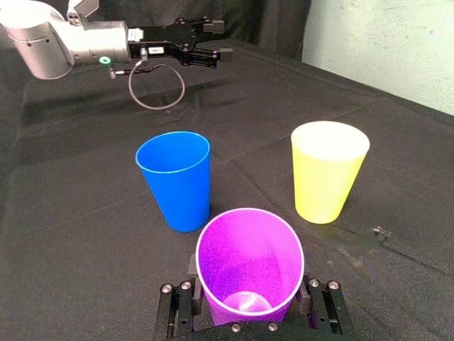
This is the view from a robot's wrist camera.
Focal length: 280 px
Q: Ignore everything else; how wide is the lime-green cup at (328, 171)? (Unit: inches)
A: 2.1 in
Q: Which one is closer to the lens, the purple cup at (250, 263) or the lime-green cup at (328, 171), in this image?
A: The purple cup
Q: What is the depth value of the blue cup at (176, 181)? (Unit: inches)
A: 8.6 in
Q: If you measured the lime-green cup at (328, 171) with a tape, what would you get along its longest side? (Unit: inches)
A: 3.8 in
